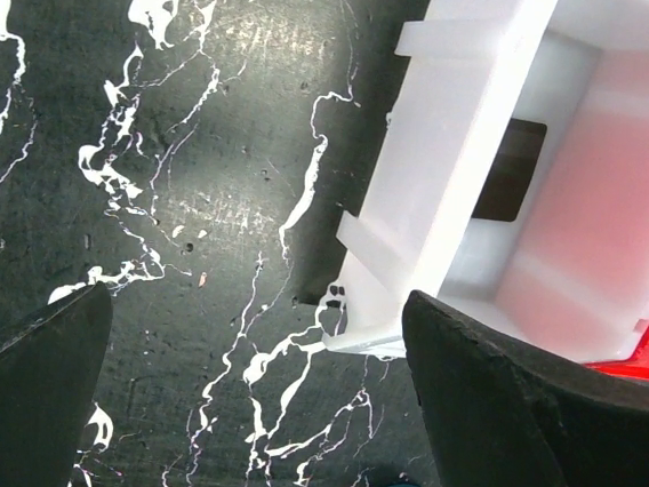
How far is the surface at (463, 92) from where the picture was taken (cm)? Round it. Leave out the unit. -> 18
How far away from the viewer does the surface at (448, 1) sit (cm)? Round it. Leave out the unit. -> 21
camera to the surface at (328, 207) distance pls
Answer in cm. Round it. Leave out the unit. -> 25
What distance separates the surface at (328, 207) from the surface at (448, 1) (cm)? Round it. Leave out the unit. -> 10
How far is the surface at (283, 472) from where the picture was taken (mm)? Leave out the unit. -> 308
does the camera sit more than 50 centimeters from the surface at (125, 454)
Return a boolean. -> False
